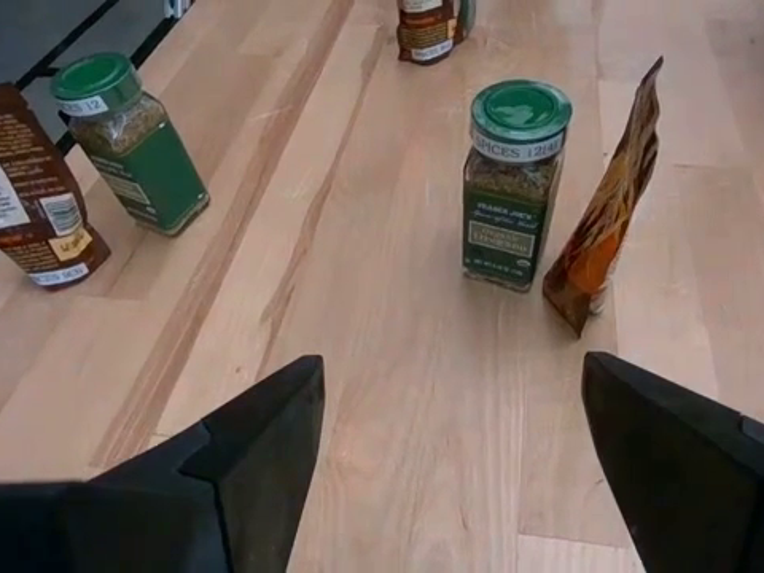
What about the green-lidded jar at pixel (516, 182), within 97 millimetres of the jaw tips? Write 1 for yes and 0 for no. 0
